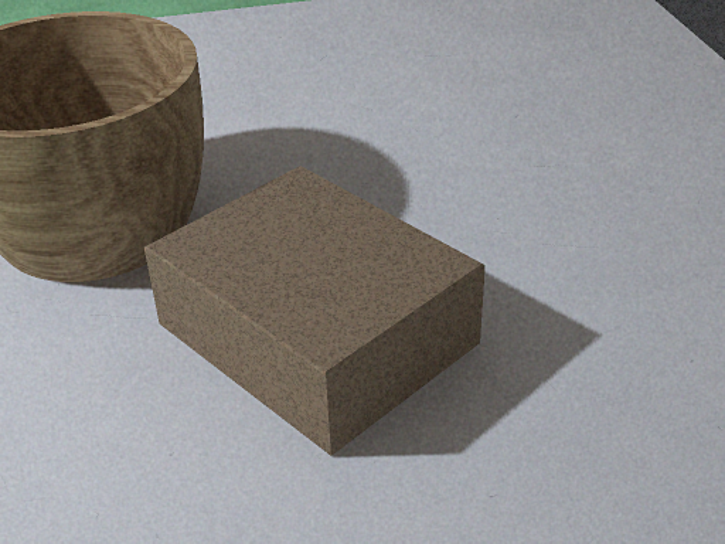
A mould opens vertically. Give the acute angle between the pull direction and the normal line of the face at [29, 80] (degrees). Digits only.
86
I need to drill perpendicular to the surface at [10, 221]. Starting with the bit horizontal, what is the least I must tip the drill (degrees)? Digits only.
8
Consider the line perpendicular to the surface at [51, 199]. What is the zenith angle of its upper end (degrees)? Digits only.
86
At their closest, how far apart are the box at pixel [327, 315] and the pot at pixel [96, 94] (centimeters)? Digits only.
2.6
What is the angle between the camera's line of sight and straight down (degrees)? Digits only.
52
